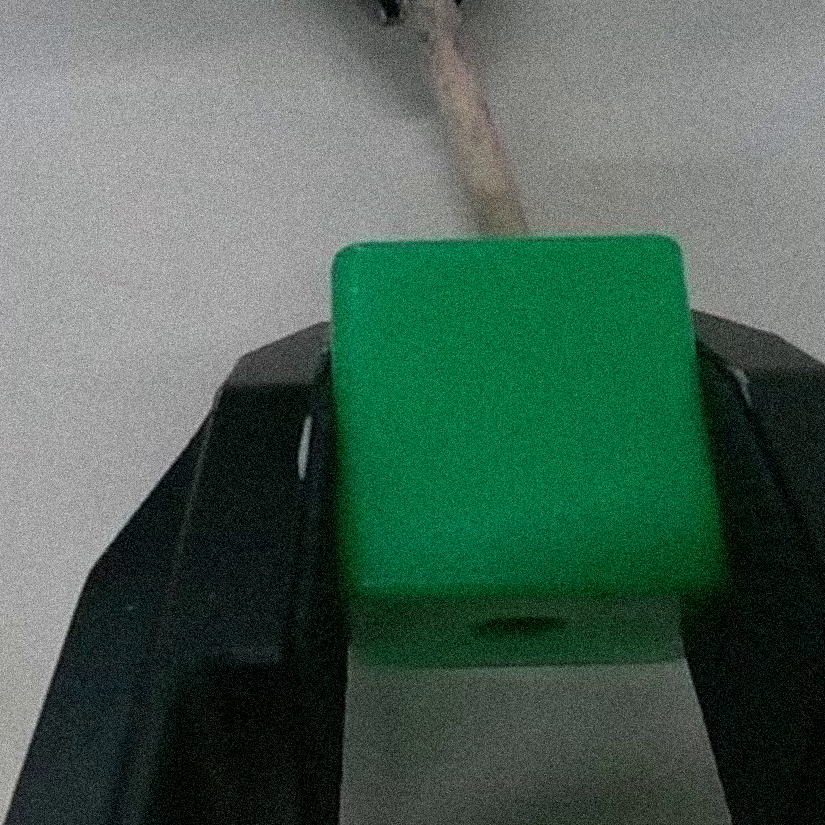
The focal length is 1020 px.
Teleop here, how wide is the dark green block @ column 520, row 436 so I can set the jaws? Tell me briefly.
It measures about 0.027 m.
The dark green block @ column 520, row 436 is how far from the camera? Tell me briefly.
I'd say 0.073 m.
